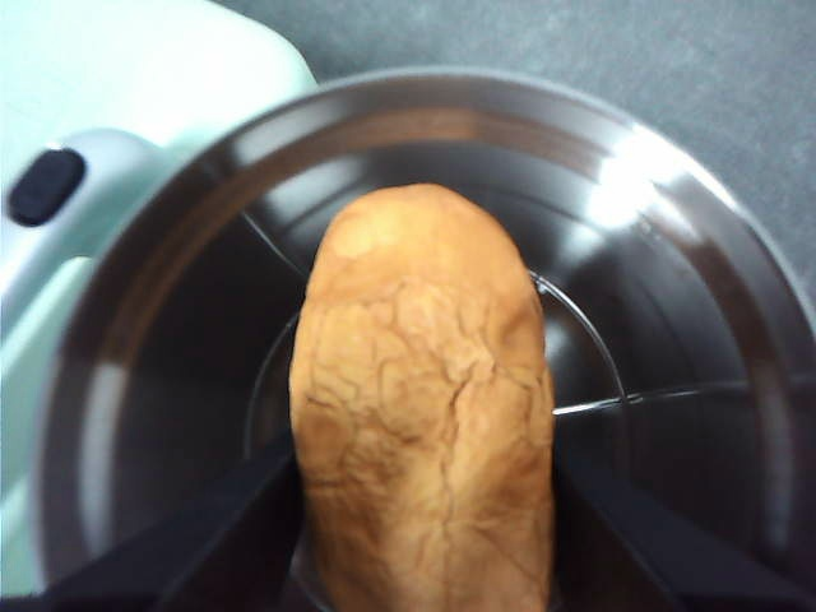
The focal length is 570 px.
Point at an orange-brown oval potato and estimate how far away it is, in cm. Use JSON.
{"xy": [421, 376], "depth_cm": 8.9}
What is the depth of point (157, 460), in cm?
13.4
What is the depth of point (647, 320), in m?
0.142
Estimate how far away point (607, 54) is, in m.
0.286
